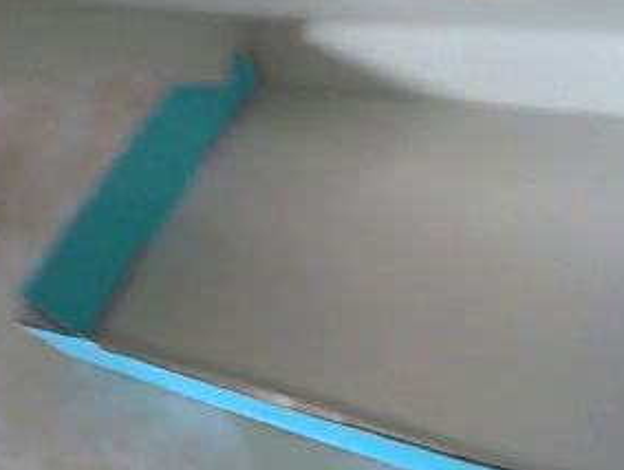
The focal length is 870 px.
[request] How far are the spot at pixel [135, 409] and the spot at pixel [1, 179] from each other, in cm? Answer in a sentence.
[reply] The straight-line distance between the spot at pixel [135, 409] and the spot at pixel [1, 179] is 15.1 centimetres.
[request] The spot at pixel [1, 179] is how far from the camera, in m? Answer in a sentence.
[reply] The spot at pixel [1, 179] appears at a camera distance of 0.370 metres.
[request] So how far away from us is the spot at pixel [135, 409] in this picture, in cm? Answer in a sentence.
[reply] From where the picture was taken, the spot at pixel [135, 409] is about 26.4 centimetres away.
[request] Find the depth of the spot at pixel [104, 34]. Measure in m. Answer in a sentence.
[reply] From the viewpoint of this photo, the spot at pixel [104, 34] is 0.270 metres away.
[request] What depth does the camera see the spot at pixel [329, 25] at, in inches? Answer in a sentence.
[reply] From the lens, the spot at pixel [329, 25] is about 11.8 inches away.
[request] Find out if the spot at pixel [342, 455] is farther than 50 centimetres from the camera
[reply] no
